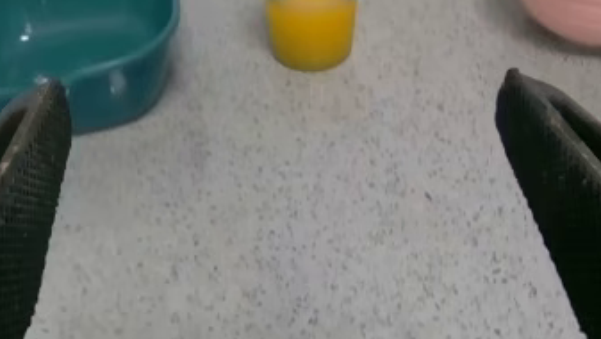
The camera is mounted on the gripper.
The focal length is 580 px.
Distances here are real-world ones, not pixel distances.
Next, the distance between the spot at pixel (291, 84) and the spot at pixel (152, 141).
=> 4.9 in
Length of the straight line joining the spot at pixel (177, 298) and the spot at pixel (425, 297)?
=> 5.7 in
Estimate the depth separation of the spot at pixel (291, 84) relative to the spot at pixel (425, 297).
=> 5.2 in
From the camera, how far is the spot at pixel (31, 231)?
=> 3.7 in
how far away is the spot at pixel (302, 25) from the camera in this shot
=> 17.8 in
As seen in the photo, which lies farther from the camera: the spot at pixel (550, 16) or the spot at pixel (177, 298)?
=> the spot at pixel (550, 16)
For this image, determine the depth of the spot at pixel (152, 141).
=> 17.2 in
